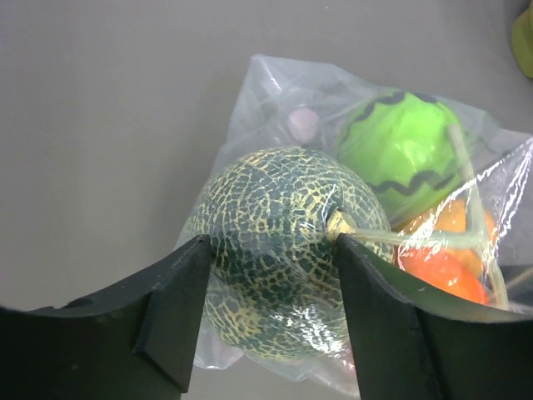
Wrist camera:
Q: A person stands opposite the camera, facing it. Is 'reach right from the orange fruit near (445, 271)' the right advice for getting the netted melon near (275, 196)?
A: yes
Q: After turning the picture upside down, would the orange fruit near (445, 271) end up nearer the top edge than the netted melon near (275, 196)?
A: yes
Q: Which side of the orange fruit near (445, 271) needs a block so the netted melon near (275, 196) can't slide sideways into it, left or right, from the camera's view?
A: left
